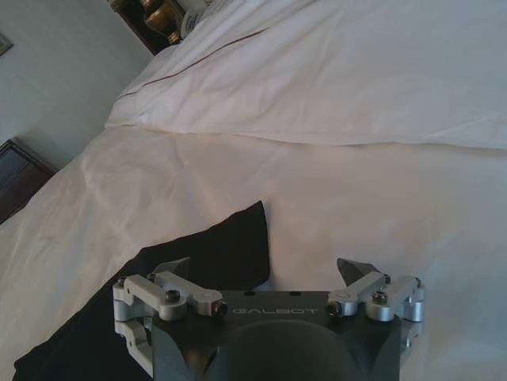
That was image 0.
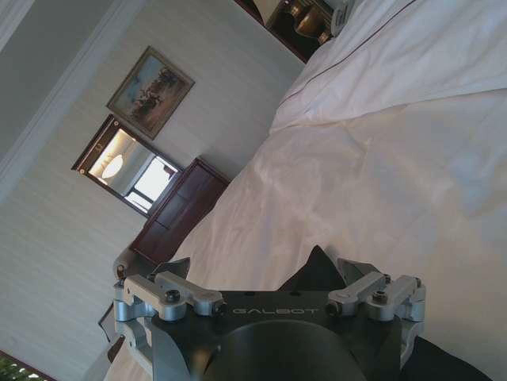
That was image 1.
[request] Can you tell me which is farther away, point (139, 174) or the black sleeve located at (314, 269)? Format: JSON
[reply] {"result": "point (139, 174)"}
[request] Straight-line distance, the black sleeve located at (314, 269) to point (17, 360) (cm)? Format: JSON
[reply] {"result_cm": 461.5}
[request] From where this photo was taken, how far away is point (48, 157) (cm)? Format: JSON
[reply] {"result_cm": 329.0}
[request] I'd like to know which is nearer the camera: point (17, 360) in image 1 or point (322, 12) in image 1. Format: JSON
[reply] {"result": "point (322, 12) in image 1"}
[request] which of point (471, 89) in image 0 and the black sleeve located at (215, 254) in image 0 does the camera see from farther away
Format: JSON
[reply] {"result": "black sleeve located at (215, 254) in image 0"}
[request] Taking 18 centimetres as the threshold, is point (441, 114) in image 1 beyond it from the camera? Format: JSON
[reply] {"result": true}
